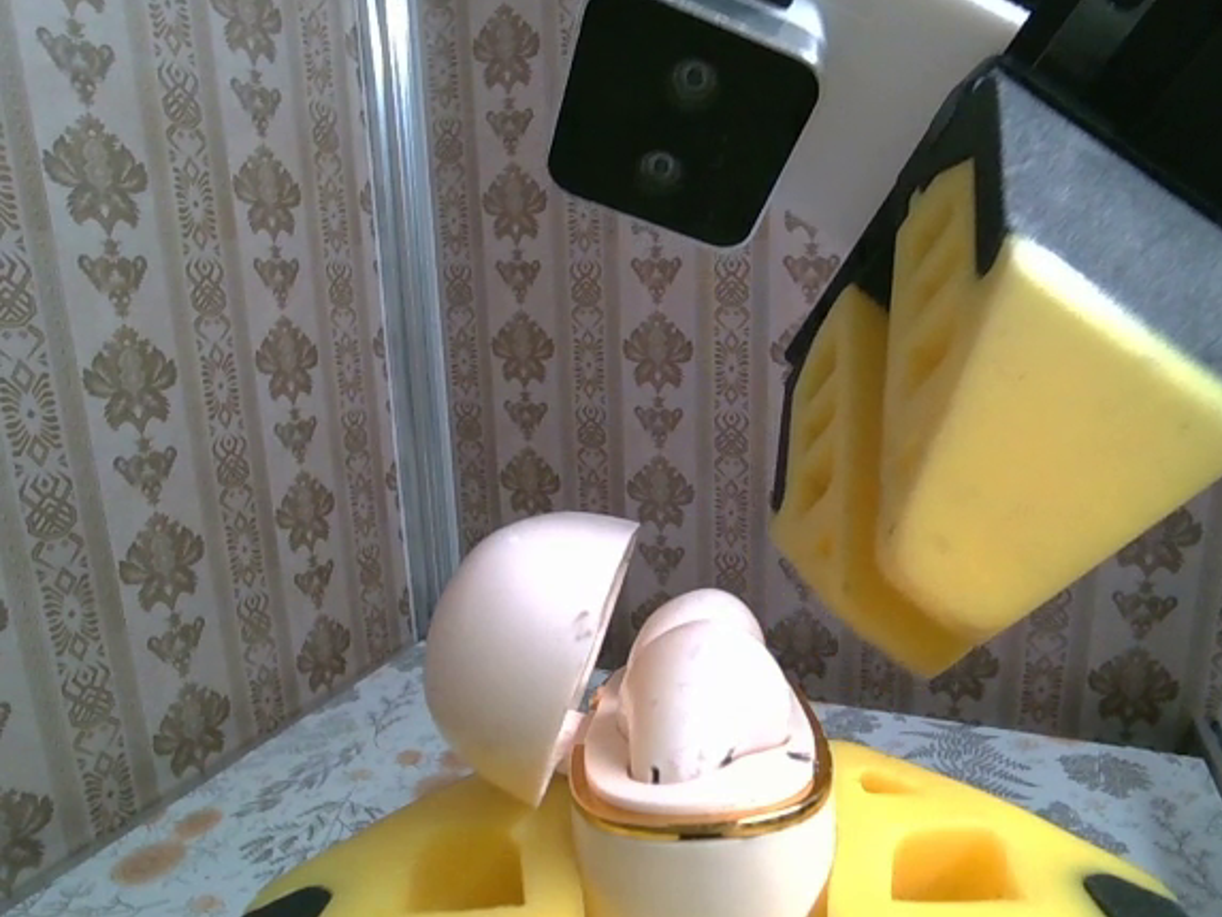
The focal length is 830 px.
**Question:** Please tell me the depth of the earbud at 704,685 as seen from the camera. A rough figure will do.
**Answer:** Close to 7 centimeters.

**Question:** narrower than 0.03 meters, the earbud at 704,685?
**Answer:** Yes.

